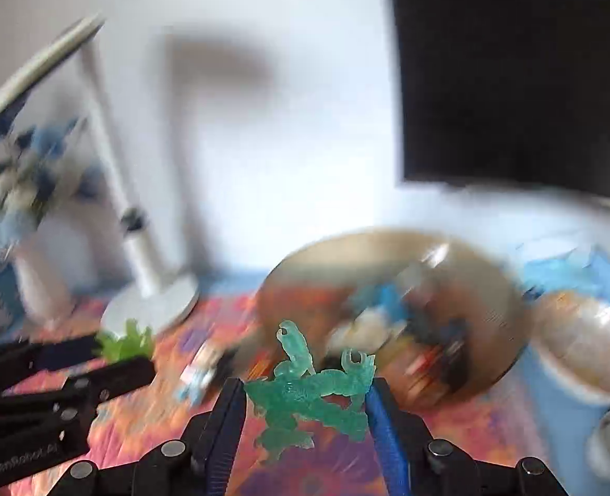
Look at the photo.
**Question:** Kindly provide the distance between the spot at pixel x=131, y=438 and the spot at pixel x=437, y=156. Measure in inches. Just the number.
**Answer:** 16.8

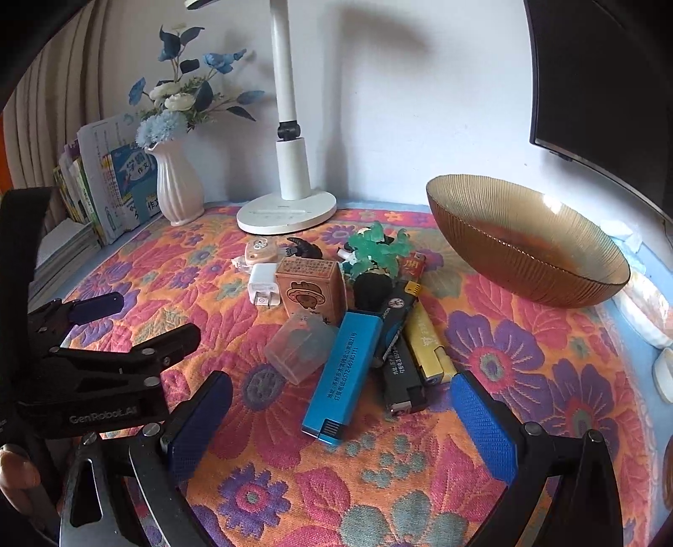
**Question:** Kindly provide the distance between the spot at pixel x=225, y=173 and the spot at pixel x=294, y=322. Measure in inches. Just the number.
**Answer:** 18.9

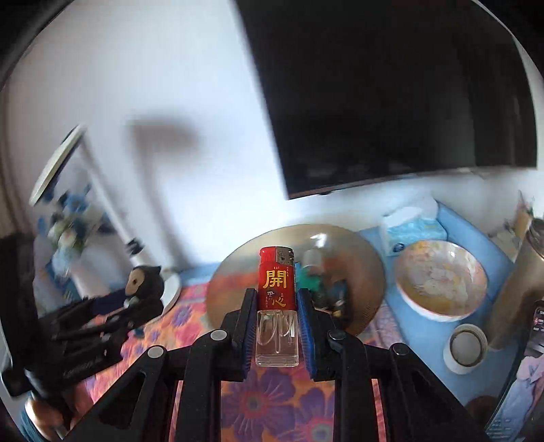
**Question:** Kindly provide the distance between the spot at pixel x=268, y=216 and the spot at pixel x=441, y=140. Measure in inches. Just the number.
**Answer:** 15.6

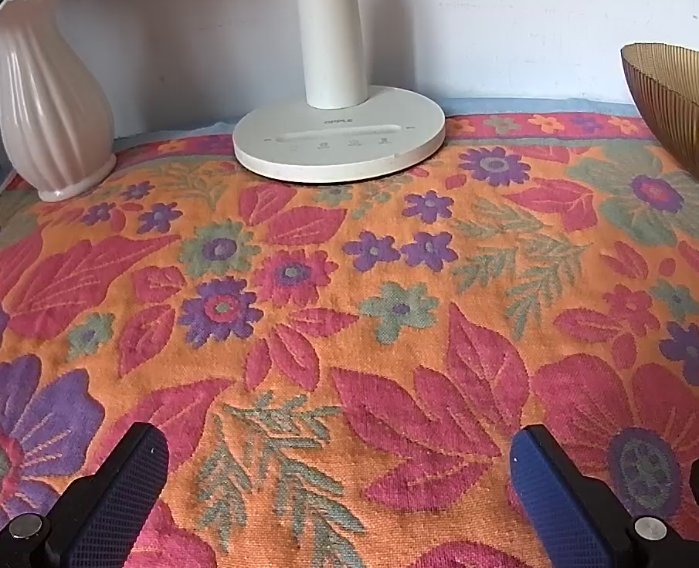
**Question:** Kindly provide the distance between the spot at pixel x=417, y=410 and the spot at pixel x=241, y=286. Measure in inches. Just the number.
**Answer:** 4.2

